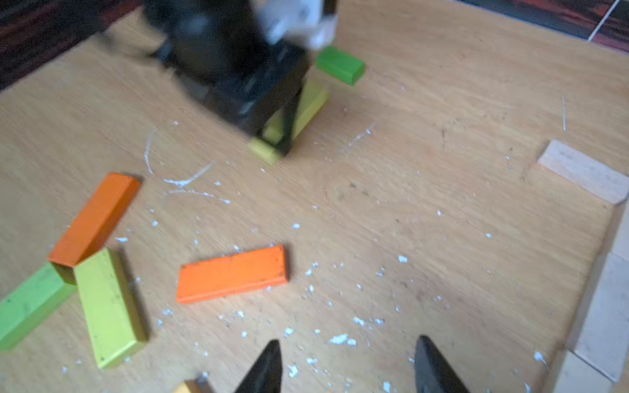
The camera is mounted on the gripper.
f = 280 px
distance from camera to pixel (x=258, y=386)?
7.4 cm
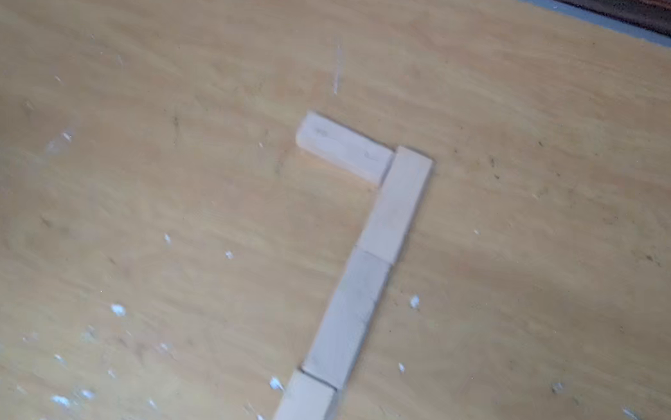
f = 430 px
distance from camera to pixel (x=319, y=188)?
34.2 cm
